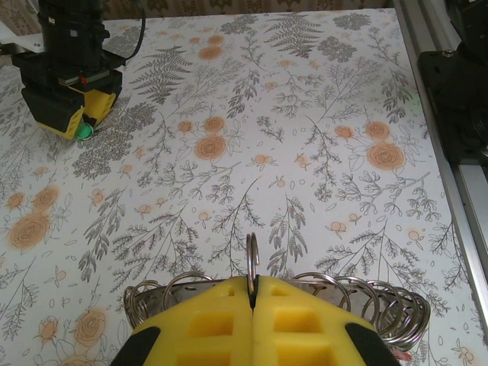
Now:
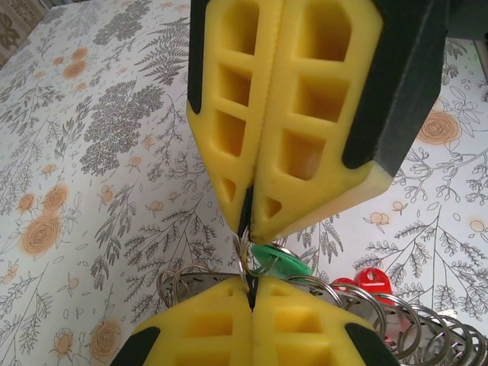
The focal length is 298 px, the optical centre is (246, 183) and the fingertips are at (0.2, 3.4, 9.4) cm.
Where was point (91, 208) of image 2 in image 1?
[82, 208]
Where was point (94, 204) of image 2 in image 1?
[85, 205]
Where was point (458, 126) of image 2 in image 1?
[403, 156]
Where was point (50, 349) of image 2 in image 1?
[35, 335]
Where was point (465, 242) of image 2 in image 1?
[404, 248]
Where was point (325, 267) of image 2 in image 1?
[291, 265]
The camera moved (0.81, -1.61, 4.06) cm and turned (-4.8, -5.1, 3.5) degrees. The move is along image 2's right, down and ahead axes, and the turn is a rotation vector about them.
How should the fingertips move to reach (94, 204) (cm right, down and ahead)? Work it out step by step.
Match in image 1: (85, 205)
Lens distortion: small
With the camera's turn undone = (85, 205) rotated by (4.8, 5.1, -3.5) degrees = (119, 188)
Shift in x = 119 - 94 = 25 px
Pixels from centre = 119 - 246 = -127 px
Depth = (focal length * move right - pixels from centre * move ahead) / shift = (298 * 0.81 - (-127) * 4.06) / 25 = (241.38 - (-515.62)) / 25 = 757 / 25 = 30.3 cm
Right of the camera ≈ -15.6 cm
Down from the camera ≈ 2.2 cm
Offset = (right, down, depth) - fingertips = (-15.6, 2.2, 30.3) - (0.2, 3.4, 9.4) = (-15.8, -1.2, 20.9) cm
Between the fingers? no
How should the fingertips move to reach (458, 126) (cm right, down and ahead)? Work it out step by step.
Match in image 1: (403, 156)
Lens distortion: small
With the camera's turn undone = (403, 156) rotated by (4.8, 5.1, -3.5) degrees = (438, 117)
Shift in x = 438 - 458 = -20 px
Pixels from centre = 438 - 246 = 192 px
Depth = (focal length * move right - pixels from centre * move ahead) / shift = (298 * 0.81 - 192 * 4.06) / (-20) = (241.38 - 779.52) / (-20) = -538.14 / (-20) = 26.9 cm
Right of the camera ≈ 19.4 cm
Down from the camera ≈ -5.2 cm
Offset = (right, down, depth) - fingertips = (19.4, -5.2, 26.9) - (0.2, 3.4, 9.4) = (19.2, -8.6, 17.5) cm
Between the fingers? no
